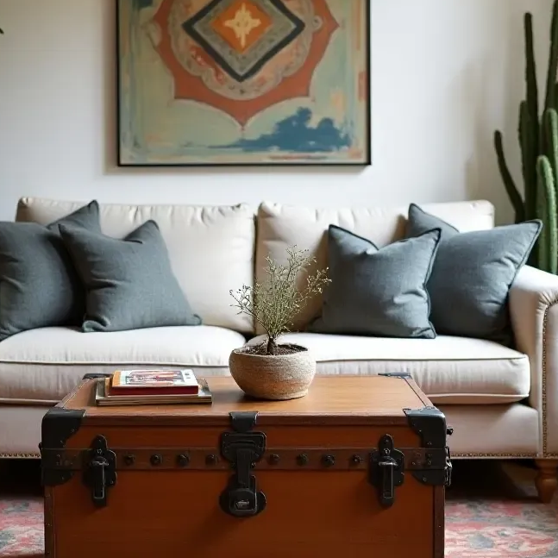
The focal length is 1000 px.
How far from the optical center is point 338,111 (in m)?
4.18

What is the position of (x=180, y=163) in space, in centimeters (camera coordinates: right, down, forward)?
(-42, -49, 419)

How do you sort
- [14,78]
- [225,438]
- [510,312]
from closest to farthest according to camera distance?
1. [225,438]
2. [510,312]
3. [14,78]

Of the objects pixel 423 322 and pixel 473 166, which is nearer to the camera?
pixel 423 322

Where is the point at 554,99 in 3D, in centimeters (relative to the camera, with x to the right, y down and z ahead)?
(109, -71, 397)

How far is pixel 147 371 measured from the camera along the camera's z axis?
2630 mm

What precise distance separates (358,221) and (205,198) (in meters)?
0.71

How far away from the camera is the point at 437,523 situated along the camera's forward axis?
2320 millimetres

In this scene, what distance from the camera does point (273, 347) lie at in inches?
98.1

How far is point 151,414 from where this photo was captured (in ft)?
7.61

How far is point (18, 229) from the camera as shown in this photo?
3.61m

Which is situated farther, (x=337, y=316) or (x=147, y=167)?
(x=147, y=167)

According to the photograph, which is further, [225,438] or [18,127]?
[18,127]

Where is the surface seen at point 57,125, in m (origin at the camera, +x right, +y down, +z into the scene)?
(-0.94, -0.65, 4.17)

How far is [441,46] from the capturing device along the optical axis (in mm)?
4199

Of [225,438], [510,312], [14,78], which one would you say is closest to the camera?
[225,438]

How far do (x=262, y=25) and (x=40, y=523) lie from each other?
222cm

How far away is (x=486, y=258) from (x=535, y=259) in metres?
0.55

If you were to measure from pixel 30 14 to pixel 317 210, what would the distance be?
1476 mm

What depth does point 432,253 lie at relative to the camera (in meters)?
3.56

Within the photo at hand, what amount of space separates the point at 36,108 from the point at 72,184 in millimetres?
352

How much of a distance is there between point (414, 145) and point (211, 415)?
2.23m

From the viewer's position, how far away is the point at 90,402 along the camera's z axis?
2449 mm
